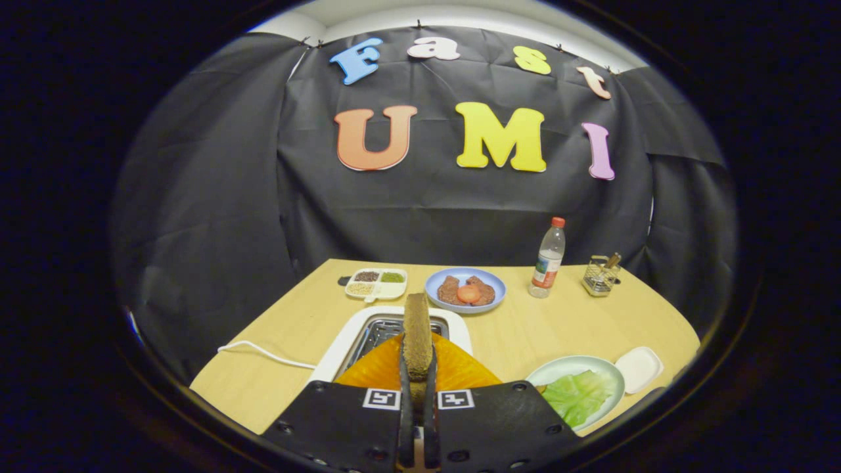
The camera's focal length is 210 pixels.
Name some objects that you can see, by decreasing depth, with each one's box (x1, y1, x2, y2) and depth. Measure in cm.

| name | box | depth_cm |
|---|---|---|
| colorful foam letter | [334, 105, 417, 171] | 71.8 |
| colorful foam letter | [456, 102, 546, 172] | 66.7 |
| blue plate | [425, 267, 507, 314] | 57.3 |
| white divided tray | [345, 268, 407, 302] | 52.5 |
| brown meat patty | [438, 276, 467, 305] | 51.4 |
| brown meat patty | [466, 276, 495, 306] | 50.0 |
| tomato slice | [457, 284, 481, 304] | 49.1 |
| plastic bottle | [528, 217, 566, 298] | 45.4 |
| metal wire basket | [582, 256, 621, 297] | 44.8 |

